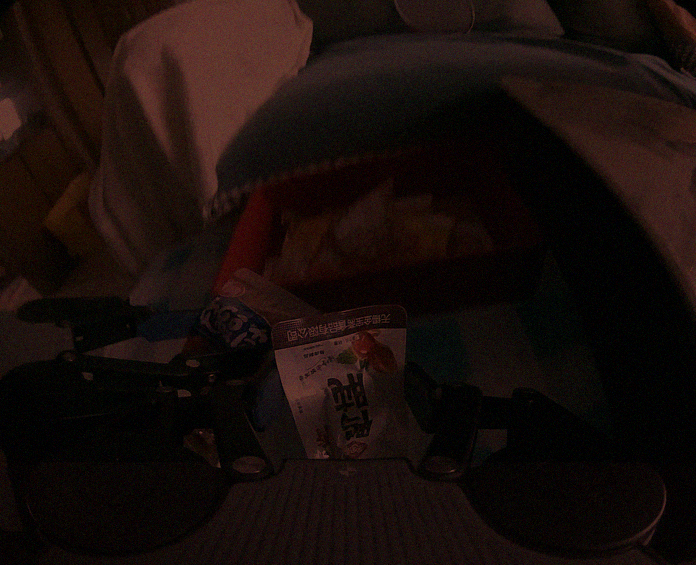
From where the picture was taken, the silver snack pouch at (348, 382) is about 12.9 centimetres away.
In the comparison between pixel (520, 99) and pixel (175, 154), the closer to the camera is pixel (520, 99).
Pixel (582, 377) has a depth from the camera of 20.1 centimetres.
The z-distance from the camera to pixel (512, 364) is 22.8 centimetres.
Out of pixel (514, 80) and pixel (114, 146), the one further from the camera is pixel (114, 146).
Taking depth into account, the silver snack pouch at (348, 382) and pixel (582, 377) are 20.1 centimetres apart.
